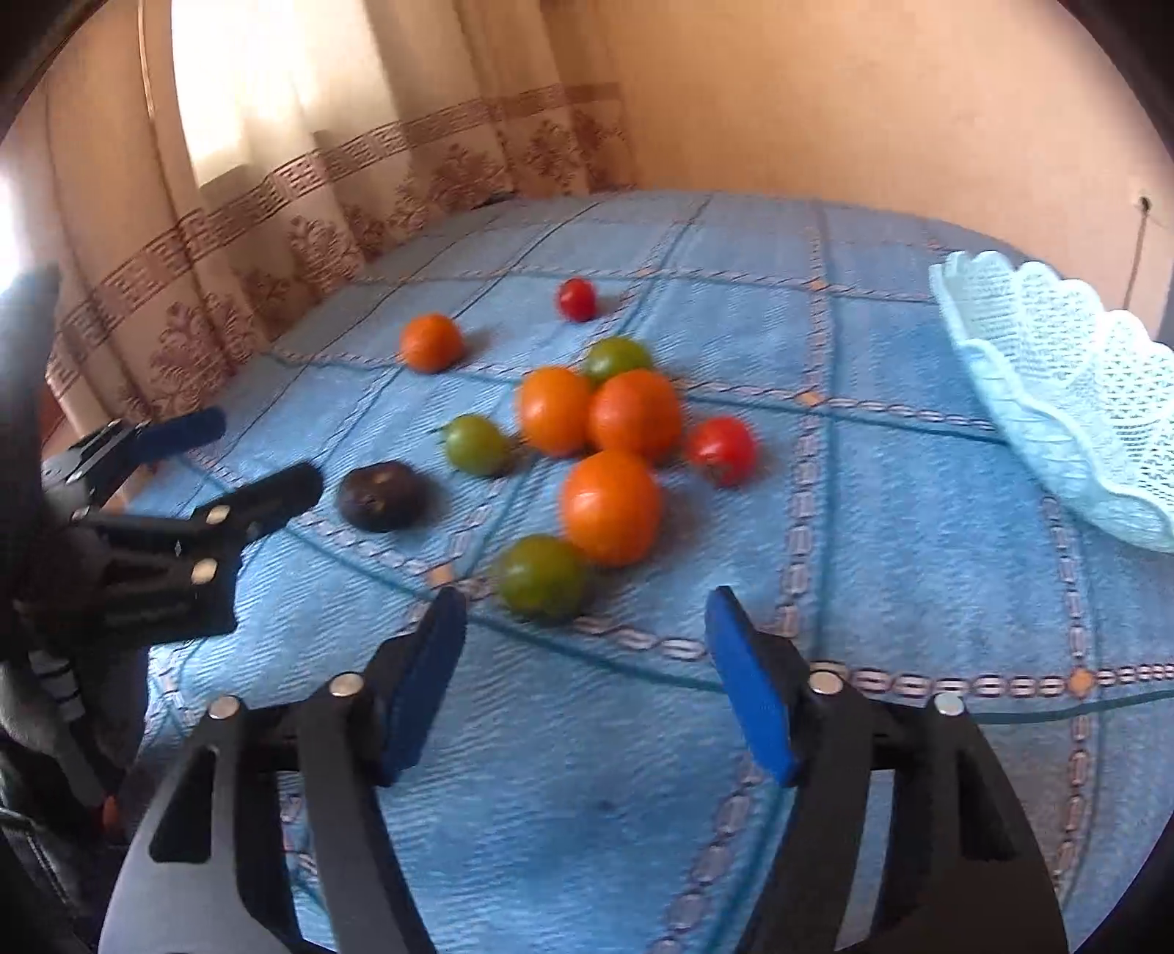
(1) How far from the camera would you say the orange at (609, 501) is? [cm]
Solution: 14.4
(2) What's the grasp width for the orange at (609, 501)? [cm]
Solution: 3.4
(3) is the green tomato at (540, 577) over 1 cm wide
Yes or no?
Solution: yes
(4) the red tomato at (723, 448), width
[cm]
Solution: 2.8
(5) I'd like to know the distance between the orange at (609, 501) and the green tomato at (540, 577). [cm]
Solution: 3.3
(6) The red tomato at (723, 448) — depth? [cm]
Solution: 16.4
